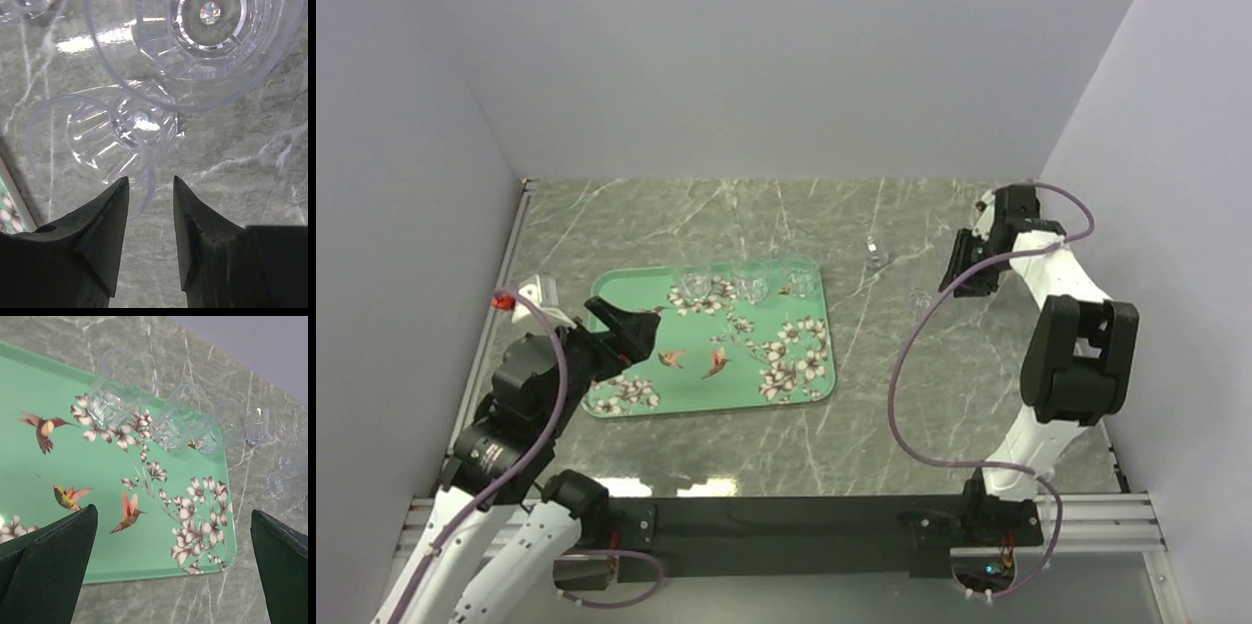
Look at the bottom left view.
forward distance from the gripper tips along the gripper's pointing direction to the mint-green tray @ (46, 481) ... 14.0 centimetres
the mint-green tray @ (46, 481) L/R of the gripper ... Left
